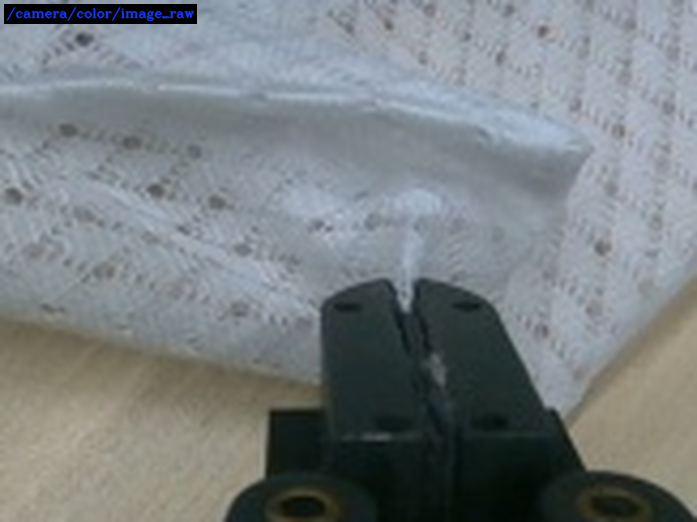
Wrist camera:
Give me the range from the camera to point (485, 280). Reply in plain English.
Estimated at 11.1 centimeters.
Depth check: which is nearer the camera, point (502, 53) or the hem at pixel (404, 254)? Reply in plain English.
The hem at pixel (404, 254) sits closer.
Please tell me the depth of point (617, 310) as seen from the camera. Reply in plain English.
Around 11.2 centimeters.
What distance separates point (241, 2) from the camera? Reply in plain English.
Depth: 13.8 centimeters.
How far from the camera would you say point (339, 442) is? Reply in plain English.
The camera is 7.3 centimeters from point (339, 442).
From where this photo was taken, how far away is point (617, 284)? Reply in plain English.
11.3 centimeters or so.
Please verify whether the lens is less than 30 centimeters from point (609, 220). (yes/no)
yes
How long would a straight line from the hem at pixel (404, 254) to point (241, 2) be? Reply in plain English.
About 5.3 centimeters.
